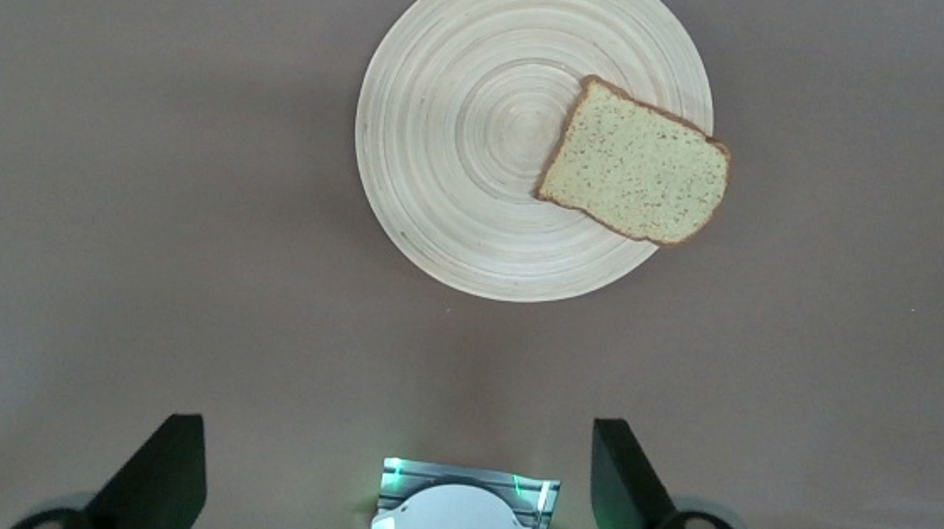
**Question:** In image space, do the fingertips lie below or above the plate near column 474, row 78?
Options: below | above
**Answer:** below

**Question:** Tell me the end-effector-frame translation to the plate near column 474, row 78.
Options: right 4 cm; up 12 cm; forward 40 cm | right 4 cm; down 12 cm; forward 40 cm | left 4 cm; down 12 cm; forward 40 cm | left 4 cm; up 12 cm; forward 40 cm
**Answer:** right 4 cm; up 12 cm; forward 40 cm

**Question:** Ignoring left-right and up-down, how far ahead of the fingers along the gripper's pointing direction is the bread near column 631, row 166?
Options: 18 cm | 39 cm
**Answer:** 39 cm

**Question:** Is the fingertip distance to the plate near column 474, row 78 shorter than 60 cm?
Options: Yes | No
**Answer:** Yes

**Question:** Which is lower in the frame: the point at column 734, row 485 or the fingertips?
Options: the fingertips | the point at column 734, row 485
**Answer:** the point at column 734, row 485

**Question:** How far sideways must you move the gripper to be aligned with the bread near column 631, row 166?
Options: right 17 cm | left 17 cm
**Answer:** right 17 cm

